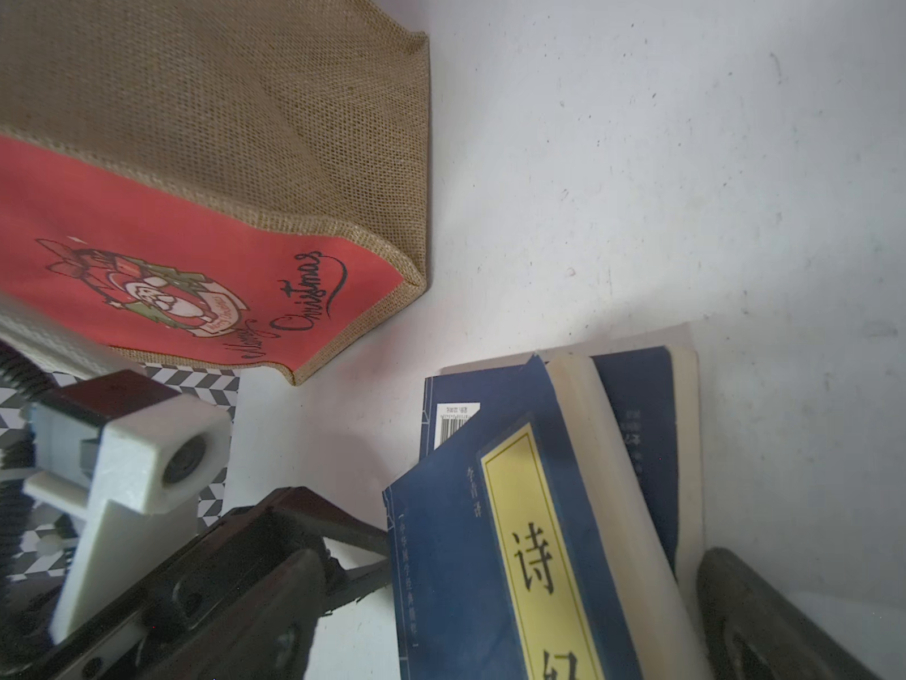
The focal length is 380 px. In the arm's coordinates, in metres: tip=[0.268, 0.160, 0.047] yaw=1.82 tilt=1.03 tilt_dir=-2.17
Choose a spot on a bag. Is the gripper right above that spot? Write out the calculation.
Bag: pixel (174, 161)
Going straight down, the gripper lands at: (497, 562)
Error right in the image ≈ -0.096 m
Error up in the image ≈ 0.125 m
Image right, in the arm's axes = (cos(yaw), sin(yaw)) = (cos(1.82), sin(1.82)) = (-0.247, 0.969)
Image up, in the arm's axes = (-sin(yaw), cos(yaw)) = (-0.969, -0.247)
Move = error right × image right + error up × image up = -0.096 × (-0.247, 0.969) + 0.125 × (-0.969, -0.247) = (-0.097, -0.124) m
Goal = tip + move = (0.268, 0.160) + (-0.097, -0.124) = (0.171, 0.036) m
Distance to move = √((-0.097)² + (-0.124)²) = 0.157 m
Lined up (within 0.02 m)? 0.157 ≥ 0.02, so no
